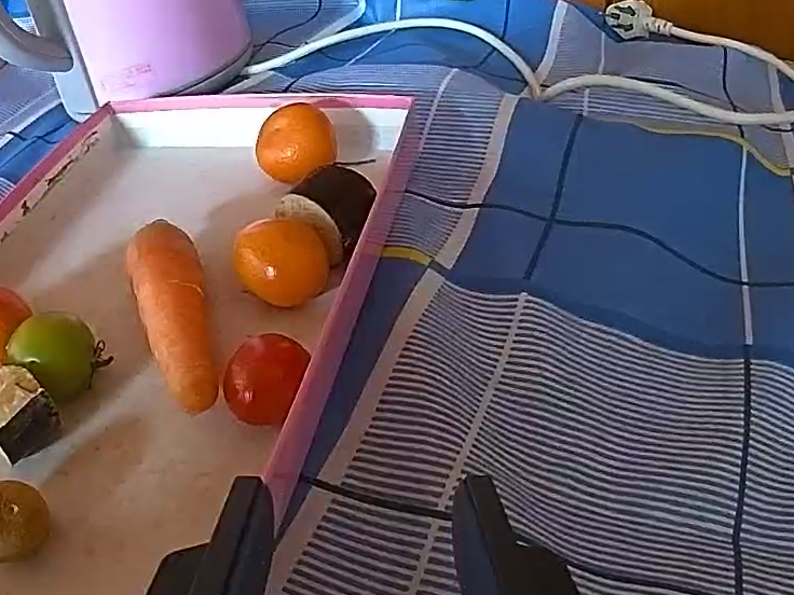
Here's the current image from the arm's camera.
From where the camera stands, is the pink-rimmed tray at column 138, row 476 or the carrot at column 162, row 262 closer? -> The pink-rimmed tray is nearer the lens.
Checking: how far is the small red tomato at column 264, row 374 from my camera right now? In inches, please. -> I'd say 8.1 in.
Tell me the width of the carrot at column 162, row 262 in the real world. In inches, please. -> 1.0 in or so.
